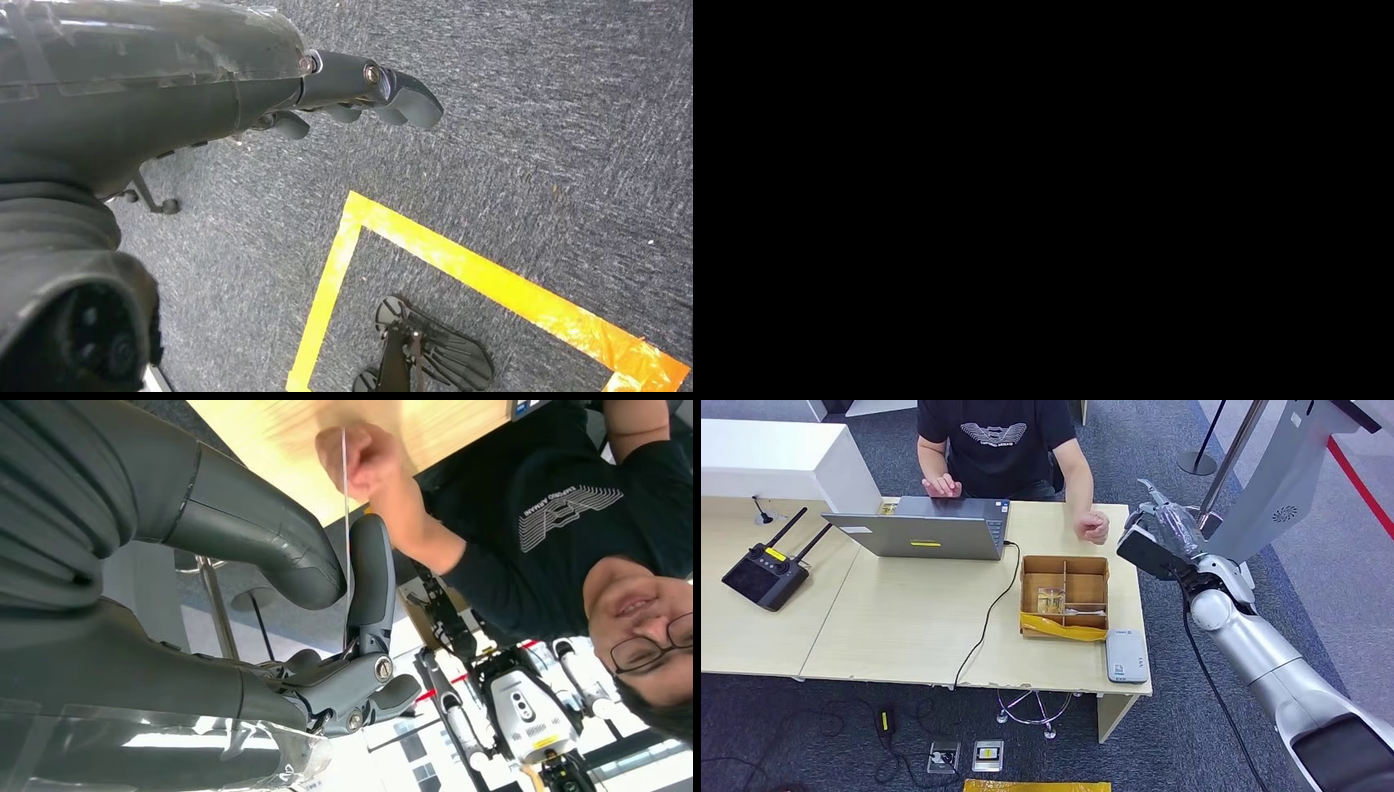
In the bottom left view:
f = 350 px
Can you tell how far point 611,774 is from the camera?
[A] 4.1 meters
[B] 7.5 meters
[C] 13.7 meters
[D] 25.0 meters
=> A
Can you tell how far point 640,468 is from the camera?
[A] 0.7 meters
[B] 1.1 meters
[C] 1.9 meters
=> A
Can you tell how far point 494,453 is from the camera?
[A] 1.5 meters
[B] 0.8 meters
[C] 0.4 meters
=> B
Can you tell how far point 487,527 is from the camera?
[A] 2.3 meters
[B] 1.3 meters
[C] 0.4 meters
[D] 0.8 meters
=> D
